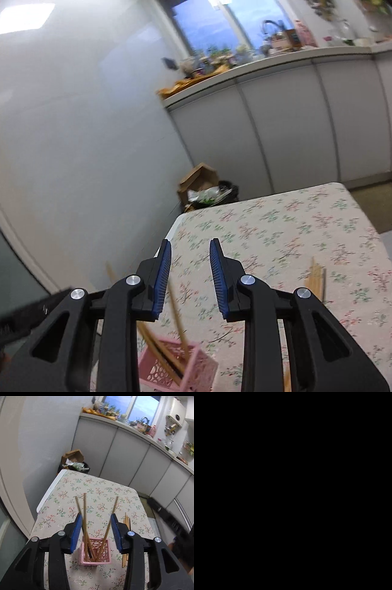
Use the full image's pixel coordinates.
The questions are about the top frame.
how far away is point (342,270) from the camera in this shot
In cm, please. around 24.4cm
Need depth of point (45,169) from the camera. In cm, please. around 36.9cm
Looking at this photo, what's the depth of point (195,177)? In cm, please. around 89.2cm
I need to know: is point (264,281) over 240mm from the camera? yes
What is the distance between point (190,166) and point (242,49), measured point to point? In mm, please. around 1052mm
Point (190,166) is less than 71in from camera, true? yes
